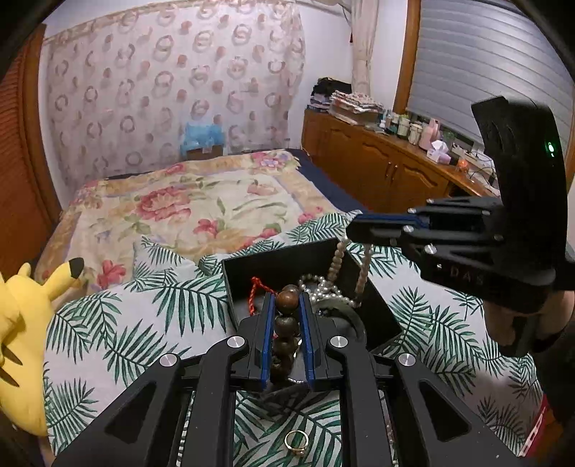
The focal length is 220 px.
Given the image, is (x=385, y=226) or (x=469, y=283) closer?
(x=469, y=283)

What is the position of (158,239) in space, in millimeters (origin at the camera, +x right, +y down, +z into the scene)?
(-451, -18, 680)

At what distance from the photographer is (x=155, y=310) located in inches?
8.18

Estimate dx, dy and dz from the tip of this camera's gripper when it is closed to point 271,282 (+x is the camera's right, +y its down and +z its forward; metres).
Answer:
(-0.017, 0.007, 0.108)

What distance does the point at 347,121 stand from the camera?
1.496 metres

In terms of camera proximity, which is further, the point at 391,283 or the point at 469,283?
the point at 391,283

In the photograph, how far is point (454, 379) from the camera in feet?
0.551

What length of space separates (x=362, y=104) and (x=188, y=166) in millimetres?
1275

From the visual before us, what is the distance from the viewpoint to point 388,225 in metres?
0.140

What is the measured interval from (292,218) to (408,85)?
161.5 centimetres

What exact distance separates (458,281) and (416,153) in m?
1.352

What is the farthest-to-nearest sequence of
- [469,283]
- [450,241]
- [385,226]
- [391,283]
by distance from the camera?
[391,283]
[385,226]
[450,241]
[469,283]

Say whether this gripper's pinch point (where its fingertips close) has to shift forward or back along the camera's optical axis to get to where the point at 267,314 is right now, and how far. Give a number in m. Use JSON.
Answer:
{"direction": "back", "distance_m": 0.029}

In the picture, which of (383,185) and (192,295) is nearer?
(192,295)

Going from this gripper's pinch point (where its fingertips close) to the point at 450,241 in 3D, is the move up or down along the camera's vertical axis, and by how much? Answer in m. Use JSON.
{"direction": "up", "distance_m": 0.036}

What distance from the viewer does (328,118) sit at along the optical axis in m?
1.660

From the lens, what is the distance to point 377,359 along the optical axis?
0.240 feet

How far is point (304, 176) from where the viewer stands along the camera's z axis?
3.772ft

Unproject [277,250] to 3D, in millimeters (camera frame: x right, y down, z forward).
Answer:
(-9, 6, 218)

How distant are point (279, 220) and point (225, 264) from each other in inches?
24.80

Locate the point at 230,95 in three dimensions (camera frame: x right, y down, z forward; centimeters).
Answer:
(-48.4, -126.5, 151.9)

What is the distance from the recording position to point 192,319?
8.21 inches

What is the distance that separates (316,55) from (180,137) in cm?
145.7

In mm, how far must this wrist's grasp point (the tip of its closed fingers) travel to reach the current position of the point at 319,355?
57

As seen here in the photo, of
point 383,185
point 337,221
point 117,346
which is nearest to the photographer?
point 117,346

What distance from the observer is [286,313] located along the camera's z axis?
0.123 metres

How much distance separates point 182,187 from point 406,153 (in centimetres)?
127.9
